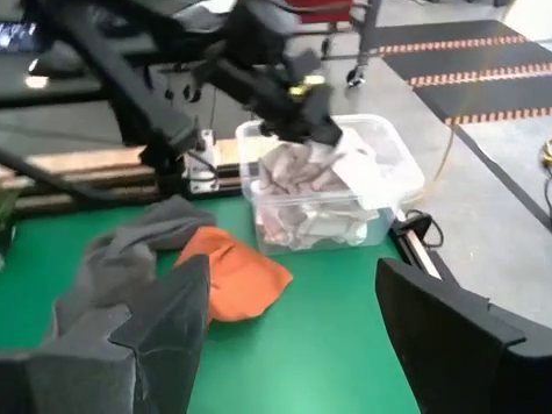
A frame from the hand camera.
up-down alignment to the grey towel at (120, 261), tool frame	17.6 cm down
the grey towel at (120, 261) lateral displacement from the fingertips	19.0 cm to the left
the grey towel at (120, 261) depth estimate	47.6 cm
